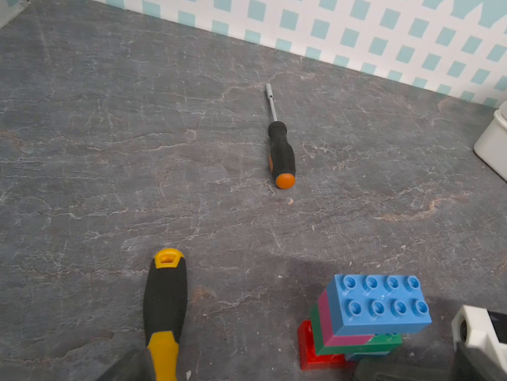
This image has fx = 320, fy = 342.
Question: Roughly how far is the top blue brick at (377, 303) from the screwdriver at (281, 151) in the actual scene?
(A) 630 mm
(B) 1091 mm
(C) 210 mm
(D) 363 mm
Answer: C

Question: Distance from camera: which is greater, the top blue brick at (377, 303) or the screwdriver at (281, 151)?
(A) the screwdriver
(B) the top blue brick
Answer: A

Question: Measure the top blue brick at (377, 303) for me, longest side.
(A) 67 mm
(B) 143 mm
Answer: A

